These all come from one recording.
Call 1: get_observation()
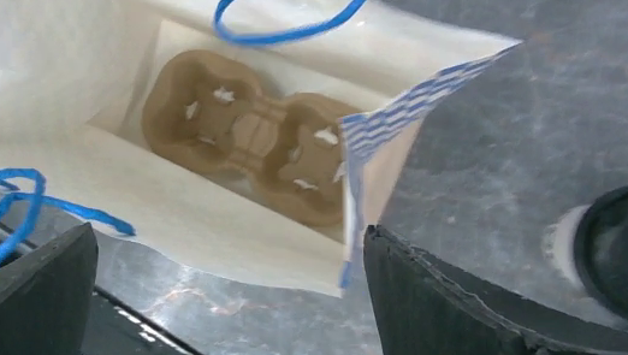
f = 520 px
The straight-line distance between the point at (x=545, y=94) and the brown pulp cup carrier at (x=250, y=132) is 26 cm.
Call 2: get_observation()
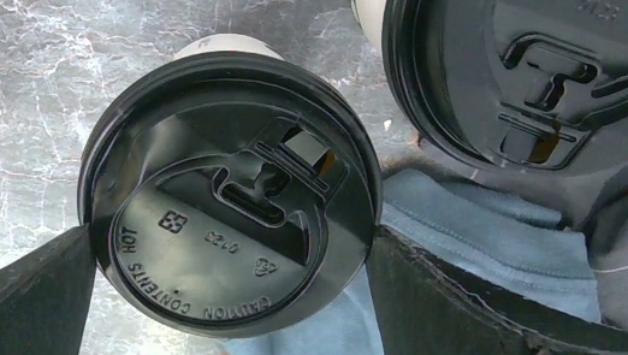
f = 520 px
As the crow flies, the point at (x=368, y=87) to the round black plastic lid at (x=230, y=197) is 14 cm.
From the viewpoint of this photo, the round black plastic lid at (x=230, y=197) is 14 cm away.
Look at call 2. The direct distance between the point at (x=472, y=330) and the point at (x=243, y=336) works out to 9 cm.
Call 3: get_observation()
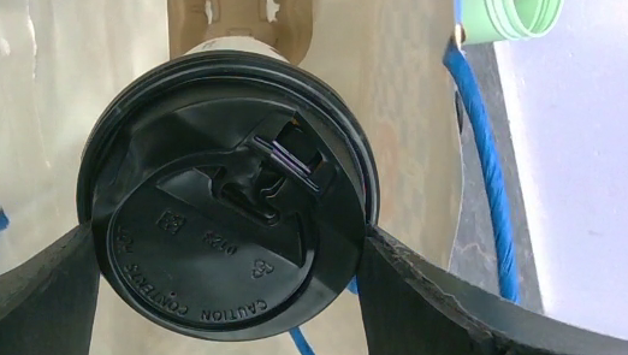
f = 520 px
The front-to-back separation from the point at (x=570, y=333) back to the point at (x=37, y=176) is 27 cm.
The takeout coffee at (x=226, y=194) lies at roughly 13 cm from the camera.
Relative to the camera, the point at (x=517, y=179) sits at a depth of 85 cm.
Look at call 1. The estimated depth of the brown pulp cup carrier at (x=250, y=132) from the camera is 46 cm.
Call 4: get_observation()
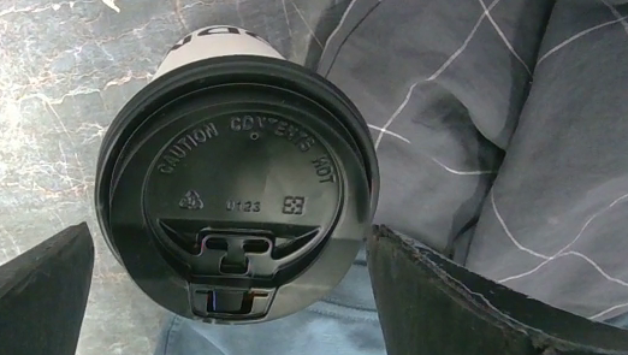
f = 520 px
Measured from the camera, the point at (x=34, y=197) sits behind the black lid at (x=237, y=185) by 11 cm.
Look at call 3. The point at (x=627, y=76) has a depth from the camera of 71 cm.
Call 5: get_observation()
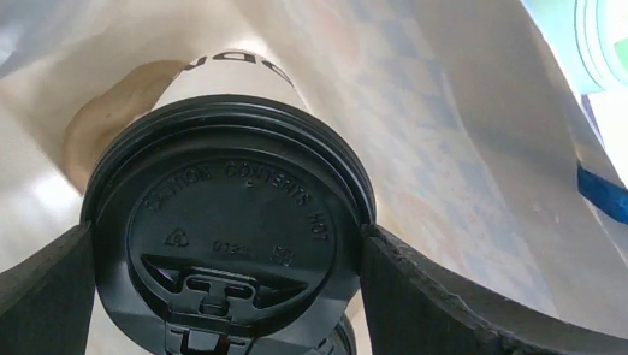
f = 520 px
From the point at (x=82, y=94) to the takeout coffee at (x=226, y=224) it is 18 cm.
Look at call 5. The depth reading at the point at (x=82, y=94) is 28 cm.
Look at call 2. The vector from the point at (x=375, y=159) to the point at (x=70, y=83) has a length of 16 cm.
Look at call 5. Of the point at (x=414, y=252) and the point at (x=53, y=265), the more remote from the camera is the point at (x=414, y=252).
